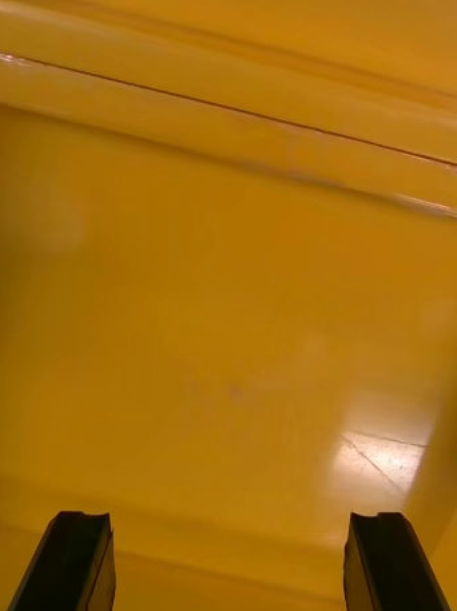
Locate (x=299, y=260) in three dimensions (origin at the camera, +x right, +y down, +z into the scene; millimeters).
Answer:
(34, -22, 248)

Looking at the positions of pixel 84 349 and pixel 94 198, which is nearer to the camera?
pixel 94 198

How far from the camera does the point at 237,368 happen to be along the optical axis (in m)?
0.276

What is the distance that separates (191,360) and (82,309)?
0.061m

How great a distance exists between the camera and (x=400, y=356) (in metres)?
0.267

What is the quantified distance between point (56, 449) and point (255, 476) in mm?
115

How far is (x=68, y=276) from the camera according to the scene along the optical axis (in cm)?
25.9

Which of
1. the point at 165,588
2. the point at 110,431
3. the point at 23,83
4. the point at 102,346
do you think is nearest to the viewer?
the point at 23,83

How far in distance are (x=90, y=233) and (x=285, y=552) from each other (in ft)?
0.746

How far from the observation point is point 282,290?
10.05 inches

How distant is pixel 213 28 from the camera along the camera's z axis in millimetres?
206

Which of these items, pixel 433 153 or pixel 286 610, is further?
pixel 286 610

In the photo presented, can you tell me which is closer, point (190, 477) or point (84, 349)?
point (84, 349)

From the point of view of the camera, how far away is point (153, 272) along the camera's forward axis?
25.5 cm

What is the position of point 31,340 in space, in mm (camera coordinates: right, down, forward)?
(-103, 18, 277)

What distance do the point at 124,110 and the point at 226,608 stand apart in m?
0.300

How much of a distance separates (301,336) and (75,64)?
16.3 centimetres

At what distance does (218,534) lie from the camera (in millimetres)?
329

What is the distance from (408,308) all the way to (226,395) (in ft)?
0.339

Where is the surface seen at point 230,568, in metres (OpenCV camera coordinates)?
(0.001, 0.166, 0.342)

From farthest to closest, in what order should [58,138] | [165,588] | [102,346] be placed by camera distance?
[165,588], [102,346], [58,138]

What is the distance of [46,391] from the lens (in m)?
0.291

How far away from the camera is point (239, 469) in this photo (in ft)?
1.004
